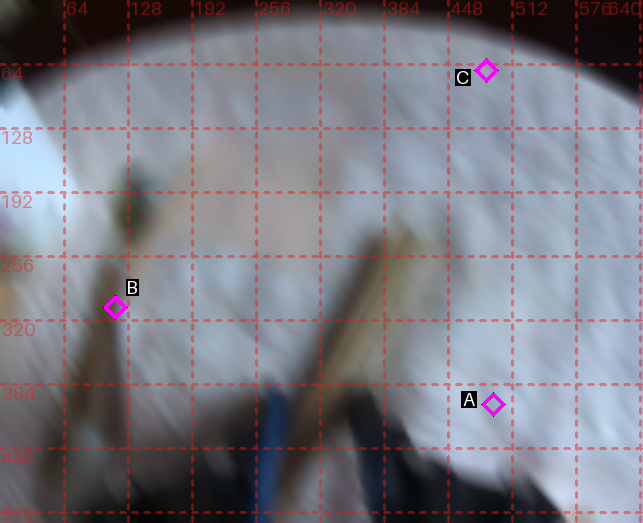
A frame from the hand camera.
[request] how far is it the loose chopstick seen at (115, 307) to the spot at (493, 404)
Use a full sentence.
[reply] As the crow flies, the loose chopstick seen at (115, 307) to the spot at (493, 404) is 0.183 meters.
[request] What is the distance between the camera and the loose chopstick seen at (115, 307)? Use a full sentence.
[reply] Seen from the camera, the loose chopstick seen at (115, 307) lies at a depth of 0.150 meters.
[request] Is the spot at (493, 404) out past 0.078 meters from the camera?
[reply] yes
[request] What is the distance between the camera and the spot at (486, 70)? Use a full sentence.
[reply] The range from the camera to the spot at (486, 70) is 0.151 meters.
